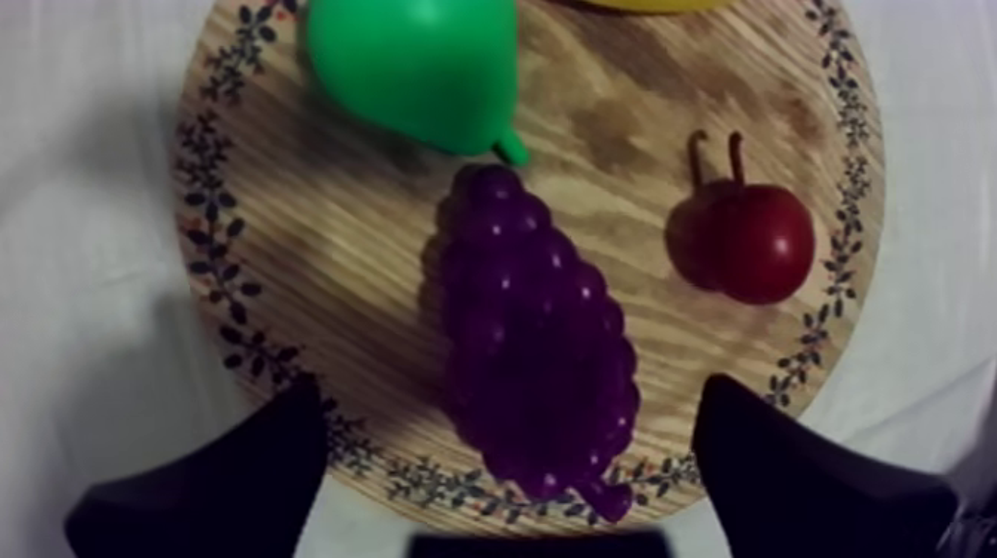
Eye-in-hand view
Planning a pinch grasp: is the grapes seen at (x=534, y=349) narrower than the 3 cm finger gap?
No
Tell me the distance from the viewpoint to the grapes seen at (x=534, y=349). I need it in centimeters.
18.4 cm
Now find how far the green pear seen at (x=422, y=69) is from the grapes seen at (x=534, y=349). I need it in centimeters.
9.4 cm
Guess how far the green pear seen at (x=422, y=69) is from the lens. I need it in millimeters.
161 mm
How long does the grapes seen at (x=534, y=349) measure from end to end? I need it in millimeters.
107 mm
